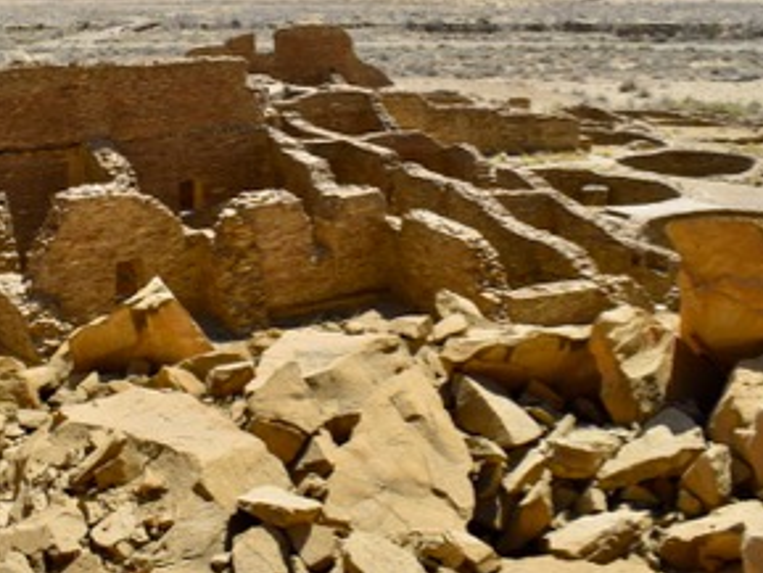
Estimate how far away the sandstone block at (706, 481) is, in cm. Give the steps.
Edges: (709, 444), (709, 509)
Real span ≈ 33.3 cm
Apparent span = 509 − 444 = 65 px
Focal length ≈ 960 px
Distance = focal length × real span ÷ apparent span = 960 × 33.3 ÷ 65 = 491.8 cm
